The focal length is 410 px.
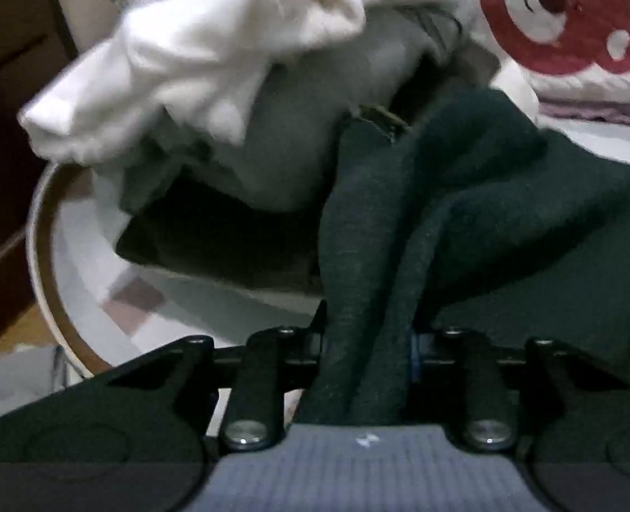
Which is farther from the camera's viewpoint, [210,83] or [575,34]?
[575,34]

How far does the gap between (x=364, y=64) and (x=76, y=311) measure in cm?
35.8

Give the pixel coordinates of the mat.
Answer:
(84, 250)

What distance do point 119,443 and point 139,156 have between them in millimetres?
237

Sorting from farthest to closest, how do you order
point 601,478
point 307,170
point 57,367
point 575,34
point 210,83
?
1. point 575,34
2. point 57,367
3. point 307,170
4. point 210,83
5. point 601,478

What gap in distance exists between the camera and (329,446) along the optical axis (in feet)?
0.203

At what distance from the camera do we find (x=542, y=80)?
0.438m

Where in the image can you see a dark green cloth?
[472, 216]

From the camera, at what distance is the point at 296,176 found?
0.217 metres

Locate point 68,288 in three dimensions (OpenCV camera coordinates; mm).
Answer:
(-262, 39, 384)

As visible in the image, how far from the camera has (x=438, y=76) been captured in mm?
290

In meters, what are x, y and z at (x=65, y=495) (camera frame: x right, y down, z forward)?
(-0.039, 0.036, 0.046)

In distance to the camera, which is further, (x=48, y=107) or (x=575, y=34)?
(x=575, y=34)

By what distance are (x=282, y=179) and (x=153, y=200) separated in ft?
0.434

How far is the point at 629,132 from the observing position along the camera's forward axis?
37.1 cm

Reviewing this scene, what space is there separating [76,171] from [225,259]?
0.940 feet

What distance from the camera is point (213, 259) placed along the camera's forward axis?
26.4 centimetres

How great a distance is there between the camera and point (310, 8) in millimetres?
161

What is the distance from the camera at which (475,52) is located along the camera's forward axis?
1.157 feet
